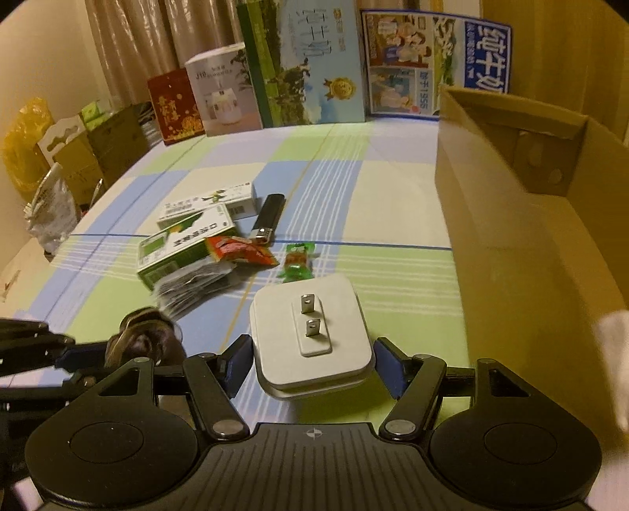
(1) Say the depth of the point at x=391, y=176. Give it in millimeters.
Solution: The point at x=391, y=176 sits 363 mm from the camera.
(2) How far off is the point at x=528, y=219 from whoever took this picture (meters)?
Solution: The point at x=528, y=219 appears at a camera distance of 0.100 m.
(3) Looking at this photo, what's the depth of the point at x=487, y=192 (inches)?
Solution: In camera coordinates, the point at x=487, y=192 has a depth of 5.9 in.
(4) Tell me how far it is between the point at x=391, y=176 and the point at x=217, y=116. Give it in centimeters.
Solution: The segment joining the point at x=391, y=176 and the point at x=217, y=116 has a length of 39.3 cm.
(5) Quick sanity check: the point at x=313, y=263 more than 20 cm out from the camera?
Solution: yes
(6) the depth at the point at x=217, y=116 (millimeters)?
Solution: Relative to the camera, the point at x=217, y=116 sits at a depth of 527 mm.
